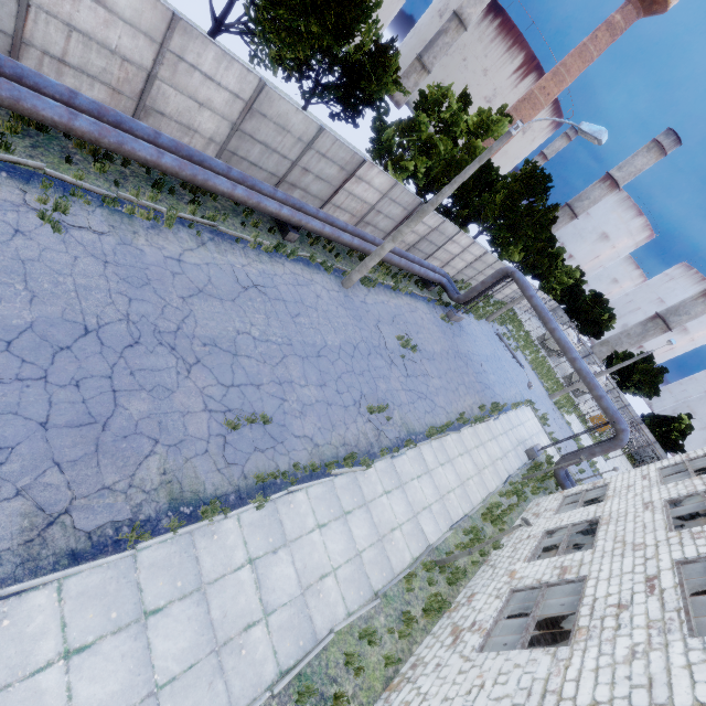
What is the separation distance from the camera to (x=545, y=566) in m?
10.3

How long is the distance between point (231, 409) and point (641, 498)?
1403cm

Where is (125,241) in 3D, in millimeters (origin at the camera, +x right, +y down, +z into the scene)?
(-5979, -2939, 9266)

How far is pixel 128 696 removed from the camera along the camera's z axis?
5.12 m

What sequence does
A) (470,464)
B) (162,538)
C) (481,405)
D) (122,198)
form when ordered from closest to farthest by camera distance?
(162,538) → (122,198) → (470,464) → (481,405)

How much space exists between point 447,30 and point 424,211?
8541cm

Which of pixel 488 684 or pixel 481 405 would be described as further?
pixel 481 405

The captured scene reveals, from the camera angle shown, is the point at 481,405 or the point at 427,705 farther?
the point at 481,405

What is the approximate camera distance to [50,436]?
19.7 feet

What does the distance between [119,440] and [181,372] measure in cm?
213

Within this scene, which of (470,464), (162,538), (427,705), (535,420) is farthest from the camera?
(535,420)

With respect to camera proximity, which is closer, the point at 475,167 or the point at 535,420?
the point at 475,167

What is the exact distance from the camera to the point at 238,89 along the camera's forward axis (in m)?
12.1

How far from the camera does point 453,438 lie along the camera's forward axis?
1623cm

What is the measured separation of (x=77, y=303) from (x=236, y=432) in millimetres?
4402

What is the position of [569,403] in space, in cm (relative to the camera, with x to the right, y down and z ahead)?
(2349, 544, 3825)

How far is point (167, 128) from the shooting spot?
40.2 ft

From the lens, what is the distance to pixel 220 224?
12.5 metres

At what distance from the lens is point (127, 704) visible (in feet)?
16.6

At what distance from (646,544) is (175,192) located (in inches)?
671

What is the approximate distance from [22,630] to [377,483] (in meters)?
8.24

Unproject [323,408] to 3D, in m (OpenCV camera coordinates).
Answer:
(-0.93, 1.77, 11.20)

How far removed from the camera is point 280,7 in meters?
12.4
